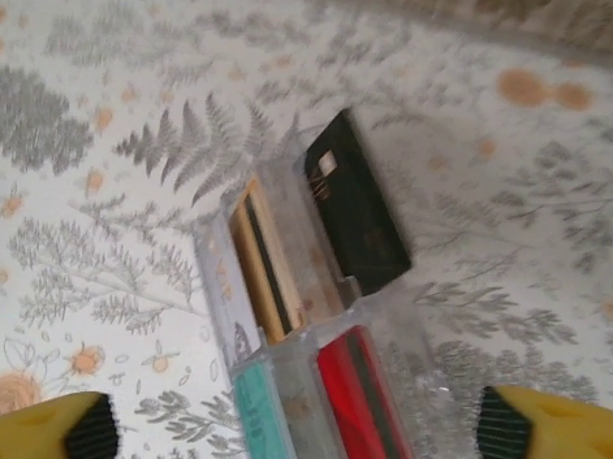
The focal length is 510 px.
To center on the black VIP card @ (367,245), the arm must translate right.
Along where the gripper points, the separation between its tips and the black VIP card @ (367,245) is 5.8 inches.
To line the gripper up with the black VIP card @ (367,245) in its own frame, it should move 1.4 inches right and 1.7 inches down.
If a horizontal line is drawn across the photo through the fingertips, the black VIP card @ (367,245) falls above it.
